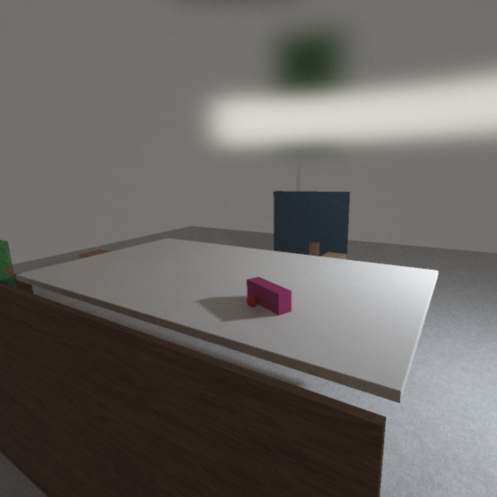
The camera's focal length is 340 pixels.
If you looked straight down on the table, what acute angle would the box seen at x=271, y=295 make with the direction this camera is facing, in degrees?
Roughly 33 degrees
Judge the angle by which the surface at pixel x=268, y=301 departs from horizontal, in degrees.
Roughly 90 degrees
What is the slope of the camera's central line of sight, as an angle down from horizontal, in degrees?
Roughly 13 degrees
